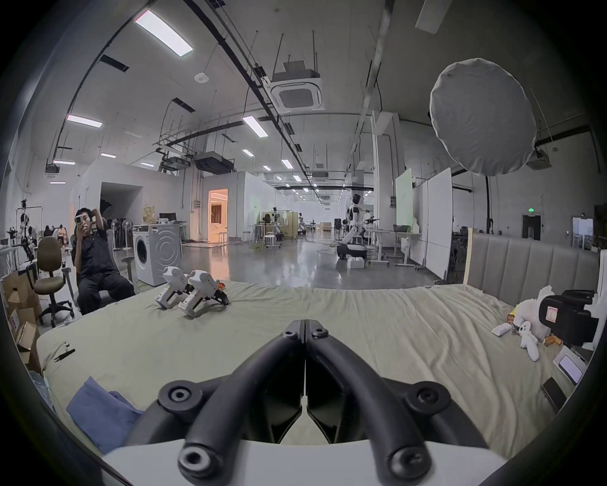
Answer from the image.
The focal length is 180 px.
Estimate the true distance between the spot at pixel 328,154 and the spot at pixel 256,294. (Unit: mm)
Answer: Approximately 8031 millimetres.
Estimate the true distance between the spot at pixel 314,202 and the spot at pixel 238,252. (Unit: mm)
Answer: Approximately 3966 millimetres.
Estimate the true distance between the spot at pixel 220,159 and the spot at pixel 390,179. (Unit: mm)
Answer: Approximately 6207 millimetres.
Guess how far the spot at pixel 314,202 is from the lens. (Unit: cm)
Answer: About 740.3 centimetres from the camera.
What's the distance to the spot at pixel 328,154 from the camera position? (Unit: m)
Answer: Estimated at 7.517 metres.
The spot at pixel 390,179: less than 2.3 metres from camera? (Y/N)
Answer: N
